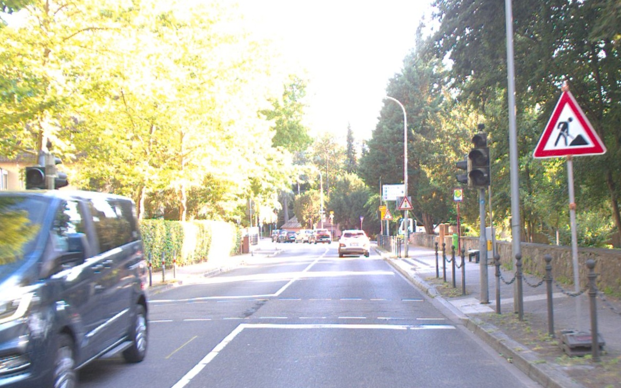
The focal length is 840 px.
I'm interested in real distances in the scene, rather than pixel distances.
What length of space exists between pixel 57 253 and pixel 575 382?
507 cm

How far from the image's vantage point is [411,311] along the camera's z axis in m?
16.5

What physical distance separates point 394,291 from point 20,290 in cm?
1548

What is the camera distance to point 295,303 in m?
18.4

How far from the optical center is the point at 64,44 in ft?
84.2

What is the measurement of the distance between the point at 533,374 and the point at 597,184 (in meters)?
16.8

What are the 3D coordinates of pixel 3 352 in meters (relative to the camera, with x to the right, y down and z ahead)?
(-2.55, 1.26, 7.13)

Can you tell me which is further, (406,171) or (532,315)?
(406,171)

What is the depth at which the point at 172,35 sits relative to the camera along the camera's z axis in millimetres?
25103

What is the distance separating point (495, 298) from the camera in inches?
704

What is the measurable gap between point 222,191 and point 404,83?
2481 centimetres

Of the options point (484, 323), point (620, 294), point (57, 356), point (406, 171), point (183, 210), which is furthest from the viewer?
point (406, 171)

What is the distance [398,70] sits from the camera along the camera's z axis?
76488 mm

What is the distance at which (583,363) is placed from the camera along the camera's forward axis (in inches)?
349

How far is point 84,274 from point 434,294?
42.5 feet

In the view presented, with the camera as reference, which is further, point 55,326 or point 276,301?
point 276,301

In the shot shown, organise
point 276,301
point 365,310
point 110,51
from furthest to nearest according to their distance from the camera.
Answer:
1. point 110,51
2. point 276,301
3. point 365,310

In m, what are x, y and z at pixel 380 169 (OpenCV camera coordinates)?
(6.06, -2.06, 72.77)

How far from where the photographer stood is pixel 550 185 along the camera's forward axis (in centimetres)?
2780

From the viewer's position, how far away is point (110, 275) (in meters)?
8.96

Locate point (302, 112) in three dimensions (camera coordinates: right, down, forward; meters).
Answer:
(-0.64, -6.05, 66.34)

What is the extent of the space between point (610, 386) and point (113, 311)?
507 centimetres

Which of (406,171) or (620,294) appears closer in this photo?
(620,294)
